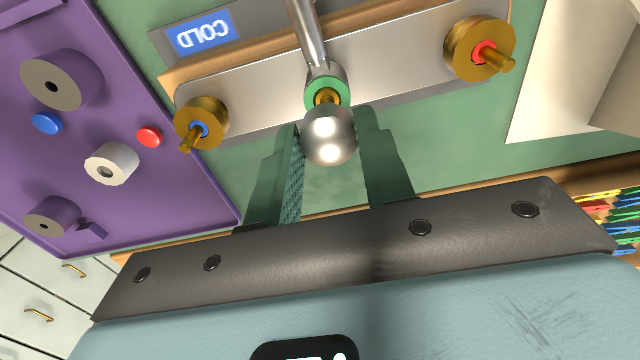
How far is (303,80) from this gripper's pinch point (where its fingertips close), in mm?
82

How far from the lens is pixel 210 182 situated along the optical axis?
0.356 meters

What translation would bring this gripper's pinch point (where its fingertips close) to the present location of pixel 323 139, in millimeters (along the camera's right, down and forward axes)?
(-3, 7, -14)

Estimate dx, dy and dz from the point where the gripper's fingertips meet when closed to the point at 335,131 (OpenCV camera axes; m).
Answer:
(0.003, 0.003, -0.017)

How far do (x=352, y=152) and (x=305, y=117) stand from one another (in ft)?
0.102

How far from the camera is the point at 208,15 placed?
0.764 feet

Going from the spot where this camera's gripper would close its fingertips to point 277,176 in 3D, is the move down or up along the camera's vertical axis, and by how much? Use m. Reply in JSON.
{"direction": "down", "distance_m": 0.026}

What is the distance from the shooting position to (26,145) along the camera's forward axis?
1.058 ft

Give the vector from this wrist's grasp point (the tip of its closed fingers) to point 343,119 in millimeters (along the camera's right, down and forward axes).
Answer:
(7, -3, -16)

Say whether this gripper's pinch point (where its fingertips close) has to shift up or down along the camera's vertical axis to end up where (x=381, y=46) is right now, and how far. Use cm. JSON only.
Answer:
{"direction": "up", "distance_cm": 7.0}

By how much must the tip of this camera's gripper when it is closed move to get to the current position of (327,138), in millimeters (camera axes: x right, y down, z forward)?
(-1, 6, -15)

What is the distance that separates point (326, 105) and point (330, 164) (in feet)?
0.103

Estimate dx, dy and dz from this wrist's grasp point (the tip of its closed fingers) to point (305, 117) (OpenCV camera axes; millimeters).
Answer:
(-12, -6, -6)

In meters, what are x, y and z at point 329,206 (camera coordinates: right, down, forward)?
(0.014, 0.038, 0.388)

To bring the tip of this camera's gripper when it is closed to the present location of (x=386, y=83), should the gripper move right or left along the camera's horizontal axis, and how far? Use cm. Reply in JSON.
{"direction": "right", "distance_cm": 4.8}

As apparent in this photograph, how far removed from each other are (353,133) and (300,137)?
0.027 metres

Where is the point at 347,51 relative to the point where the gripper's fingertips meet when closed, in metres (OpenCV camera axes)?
(0.016, -0.067, 0.048)

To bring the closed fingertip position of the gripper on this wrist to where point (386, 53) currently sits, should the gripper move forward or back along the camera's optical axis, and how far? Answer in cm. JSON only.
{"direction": "forward", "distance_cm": 4.9}

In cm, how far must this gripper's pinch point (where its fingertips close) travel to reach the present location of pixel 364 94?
8.7

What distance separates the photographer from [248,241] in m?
0.070
